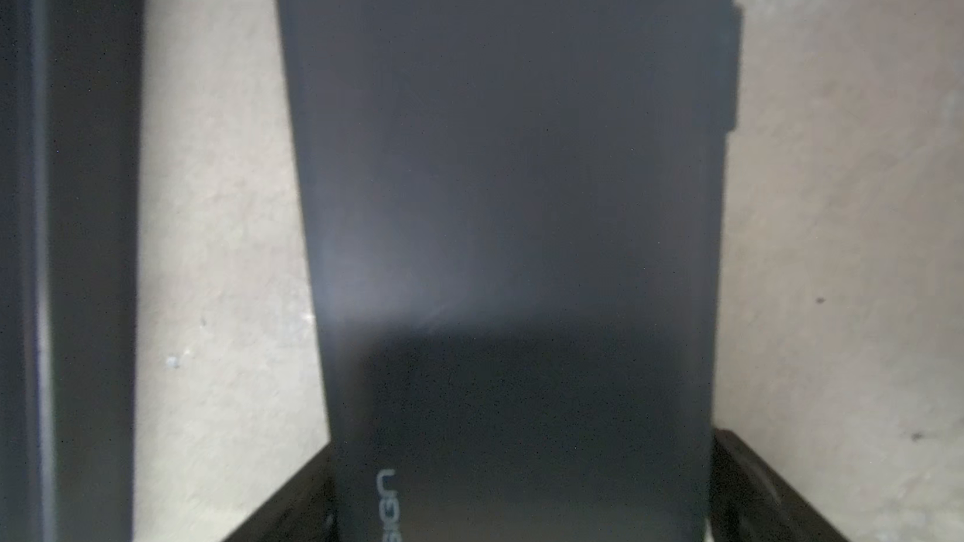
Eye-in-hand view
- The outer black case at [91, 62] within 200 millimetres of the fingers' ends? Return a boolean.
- True
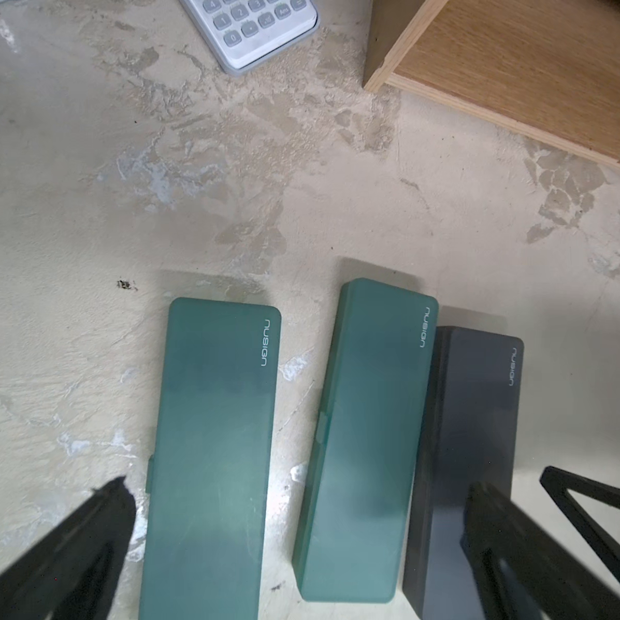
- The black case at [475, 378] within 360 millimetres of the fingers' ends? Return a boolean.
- True
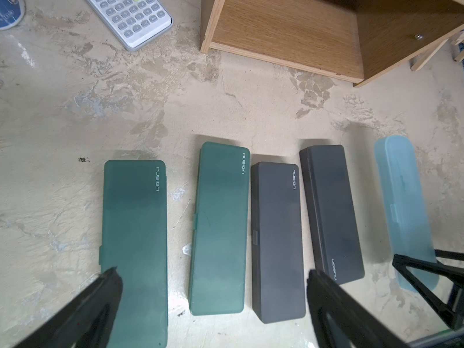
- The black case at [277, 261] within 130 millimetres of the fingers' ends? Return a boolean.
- False
